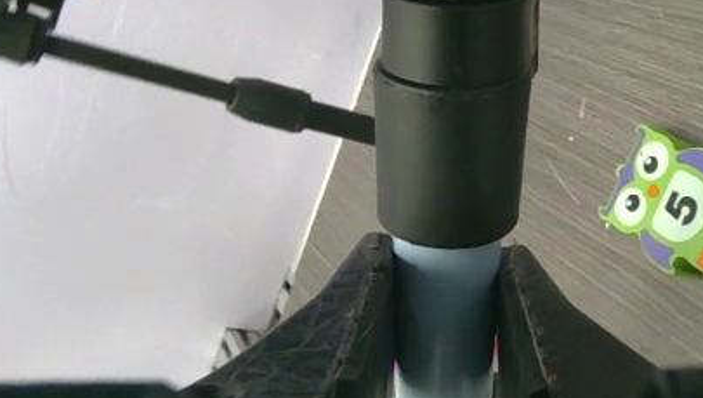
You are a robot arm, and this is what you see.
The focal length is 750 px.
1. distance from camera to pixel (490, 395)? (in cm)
Approximately 14 cm.
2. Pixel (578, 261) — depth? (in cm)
It's about 37 cm away.
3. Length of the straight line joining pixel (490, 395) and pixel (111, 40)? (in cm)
Approximately 53 cm.
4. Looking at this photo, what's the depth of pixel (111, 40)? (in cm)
Close to 61 cm.
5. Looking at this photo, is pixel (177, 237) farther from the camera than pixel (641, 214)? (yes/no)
yes
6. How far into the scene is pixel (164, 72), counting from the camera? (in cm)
Roughly 39 cm from the viewpoint.
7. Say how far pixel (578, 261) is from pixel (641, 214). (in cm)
roughly 6 cm
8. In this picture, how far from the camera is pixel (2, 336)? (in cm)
Maybe 67 cm.
